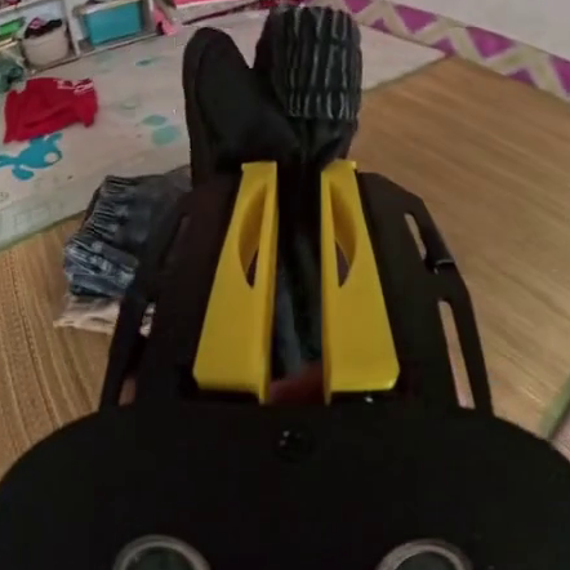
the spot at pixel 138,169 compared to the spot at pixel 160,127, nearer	spot at pixel 138,169
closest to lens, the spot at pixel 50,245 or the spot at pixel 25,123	spot at pixel 50,245
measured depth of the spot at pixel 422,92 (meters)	1.34
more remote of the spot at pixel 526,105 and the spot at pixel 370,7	spot at pixel 370,7
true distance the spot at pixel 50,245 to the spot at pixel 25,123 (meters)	0.89
